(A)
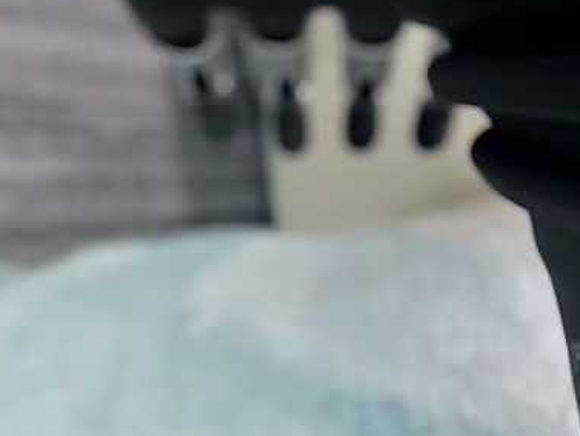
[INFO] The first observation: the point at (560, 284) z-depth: 8.0cm
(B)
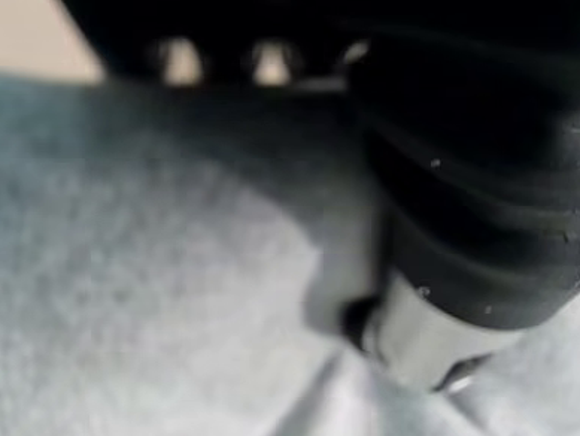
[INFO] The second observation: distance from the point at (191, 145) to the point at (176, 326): 2.9cm
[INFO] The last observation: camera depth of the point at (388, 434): 9.7cm
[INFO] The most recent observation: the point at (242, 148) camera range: 7.7cm
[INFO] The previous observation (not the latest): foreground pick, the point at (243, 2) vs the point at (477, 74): the point at (477, 74)
